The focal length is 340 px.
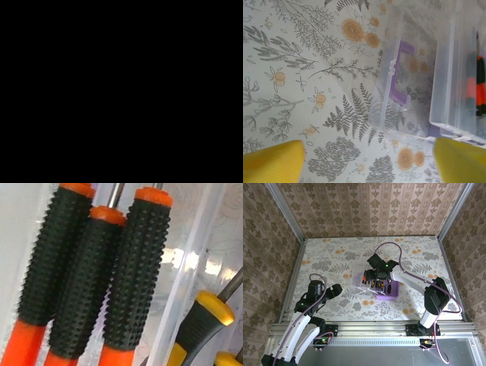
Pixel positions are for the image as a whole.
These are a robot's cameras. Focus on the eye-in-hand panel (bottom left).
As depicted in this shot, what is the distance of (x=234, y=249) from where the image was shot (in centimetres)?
19.8

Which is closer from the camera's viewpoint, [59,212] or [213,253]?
[59,212]

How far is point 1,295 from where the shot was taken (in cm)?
26.5

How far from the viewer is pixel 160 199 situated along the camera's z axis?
93 mm

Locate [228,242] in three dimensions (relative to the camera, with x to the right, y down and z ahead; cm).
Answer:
(6.5, -1.9, 19.9)

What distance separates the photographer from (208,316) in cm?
12.4

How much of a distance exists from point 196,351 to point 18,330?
63 millimetres

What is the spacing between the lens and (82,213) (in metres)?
0.104

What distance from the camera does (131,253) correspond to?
0.313ft

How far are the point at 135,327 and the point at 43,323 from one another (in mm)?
30

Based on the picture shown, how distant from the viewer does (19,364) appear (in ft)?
0.359

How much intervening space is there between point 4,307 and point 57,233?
0.584ft

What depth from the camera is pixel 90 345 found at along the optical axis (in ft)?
0.784

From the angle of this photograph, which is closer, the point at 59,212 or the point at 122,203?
the point at 59,212

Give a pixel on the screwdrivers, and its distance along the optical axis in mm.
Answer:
(106, 284), 101 mm

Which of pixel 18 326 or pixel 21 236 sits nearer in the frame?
pixel 18 326

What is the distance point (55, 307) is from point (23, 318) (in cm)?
1.0

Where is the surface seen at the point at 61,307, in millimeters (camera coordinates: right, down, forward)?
(-16, 9, 99)
